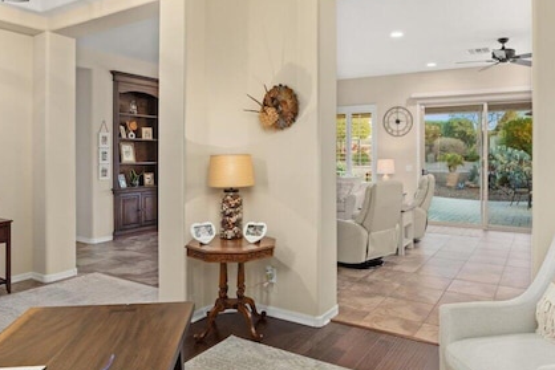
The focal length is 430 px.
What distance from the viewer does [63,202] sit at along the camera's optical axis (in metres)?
4.71

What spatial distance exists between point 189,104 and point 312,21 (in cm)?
114

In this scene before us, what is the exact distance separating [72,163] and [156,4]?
6.90 ft

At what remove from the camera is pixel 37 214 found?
15.4 ft

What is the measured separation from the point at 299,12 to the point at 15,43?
3.15m

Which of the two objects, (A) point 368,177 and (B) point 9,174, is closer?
(B) point 9,174

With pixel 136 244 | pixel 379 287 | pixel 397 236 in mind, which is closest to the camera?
pixel 379 287

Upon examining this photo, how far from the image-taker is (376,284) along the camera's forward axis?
14.3ft

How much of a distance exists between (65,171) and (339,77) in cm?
574

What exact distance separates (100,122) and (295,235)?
4584 mm

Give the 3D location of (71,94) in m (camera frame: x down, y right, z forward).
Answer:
(-0.99, -2.24, 4.72)

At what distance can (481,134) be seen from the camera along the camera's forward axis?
24.6ft

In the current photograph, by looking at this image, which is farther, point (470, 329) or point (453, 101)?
point (453, 101)

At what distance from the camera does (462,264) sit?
16.5 ft

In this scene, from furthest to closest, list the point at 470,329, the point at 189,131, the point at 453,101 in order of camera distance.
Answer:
the point at 453,101
the point at 189,131
the point at 470,329

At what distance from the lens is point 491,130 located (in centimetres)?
742

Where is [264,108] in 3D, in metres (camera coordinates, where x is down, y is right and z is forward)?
(-0.61, -0.09, 3.34)

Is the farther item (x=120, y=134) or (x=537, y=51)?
(x=120, y=134)

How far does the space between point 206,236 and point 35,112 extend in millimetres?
2785

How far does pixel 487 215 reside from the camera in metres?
7.47

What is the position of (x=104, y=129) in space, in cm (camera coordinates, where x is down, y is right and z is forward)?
(-88, -268, 673)

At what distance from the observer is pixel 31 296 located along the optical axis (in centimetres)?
418

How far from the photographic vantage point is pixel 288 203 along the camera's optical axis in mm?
3386
